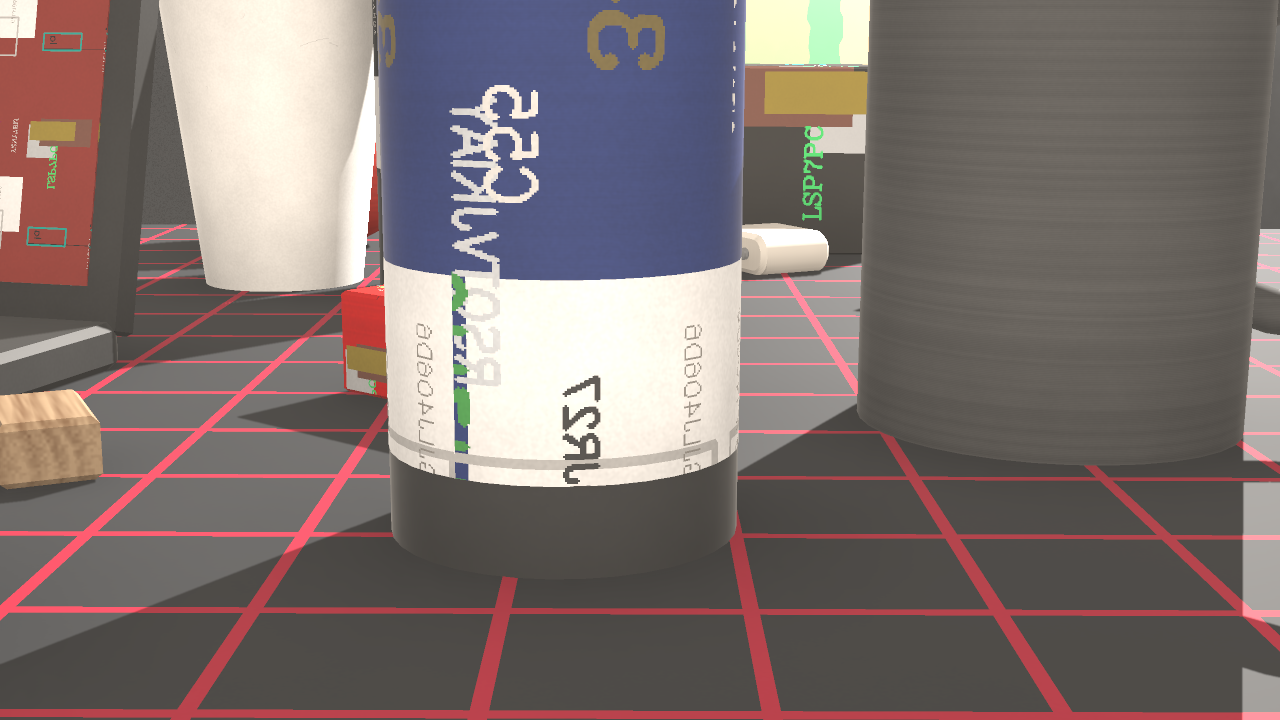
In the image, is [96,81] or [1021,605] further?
[96,81]

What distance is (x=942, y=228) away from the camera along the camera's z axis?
1.052 ft

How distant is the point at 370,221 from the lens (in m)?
0.628

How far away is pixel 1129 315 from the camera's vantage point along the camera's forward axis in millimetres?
311

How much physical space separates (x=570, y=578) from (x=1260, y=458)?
6.15 inches

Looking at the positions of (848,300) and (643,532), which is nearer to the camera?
(643,532)

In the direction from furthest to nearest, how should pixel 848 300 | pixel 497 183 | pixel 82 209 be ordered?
pixel 848 300
pixel 82 209
pixel 497 183

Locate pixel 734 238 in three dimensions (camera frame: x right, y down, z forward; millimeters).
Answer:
(15, -20, 258)

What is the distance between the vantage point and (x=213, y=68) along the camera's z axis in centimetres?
50.9

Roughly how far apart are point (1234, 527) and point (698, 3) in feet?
0.430

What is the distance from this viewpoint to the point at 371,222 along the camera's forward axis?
24.76 inches

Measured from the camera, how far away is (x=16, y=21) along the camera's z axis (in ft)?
1.359

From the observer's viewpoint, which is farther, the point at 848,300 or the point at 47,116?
the point at 848,300

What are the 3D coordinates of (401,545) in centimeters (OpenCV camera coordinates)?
(-4.0, 3.1, 26.4)

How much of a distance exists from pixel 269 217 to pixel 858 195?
0.230m

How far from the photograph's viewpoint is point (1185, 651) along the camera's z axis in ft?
0.724

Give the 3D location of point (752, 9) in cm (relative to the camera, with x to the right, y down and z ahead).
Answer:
(12.1, -37.8, 171.9)

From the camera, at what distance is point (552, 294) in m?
0.240

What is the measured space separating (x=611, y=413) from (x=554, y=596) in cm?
2.9

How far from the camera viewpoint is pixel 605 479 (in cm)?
24.7

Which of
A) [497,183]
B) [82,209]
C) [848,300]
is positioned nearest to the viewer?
[497,183]

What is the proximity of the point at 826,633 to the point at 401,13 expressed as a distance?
0.369 feet

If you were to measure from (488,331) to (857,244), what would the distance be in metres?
0.400
